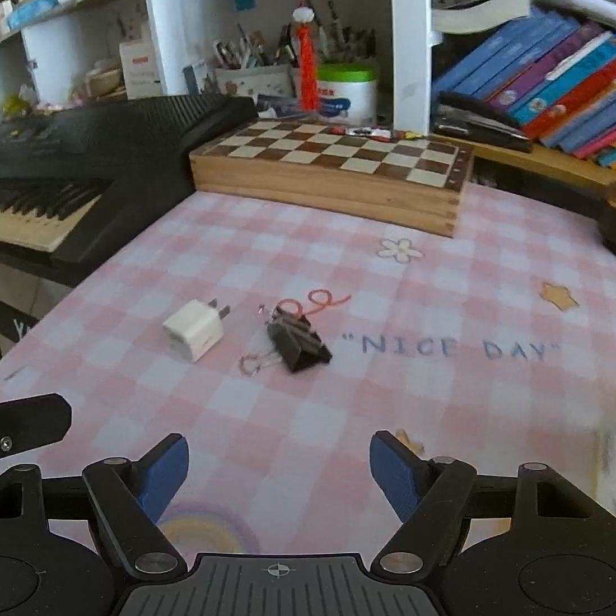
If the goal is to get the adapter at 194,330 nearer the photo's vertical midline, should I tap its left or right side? Left
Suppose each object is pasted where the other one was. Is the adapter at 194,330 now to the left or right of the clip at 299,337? Right
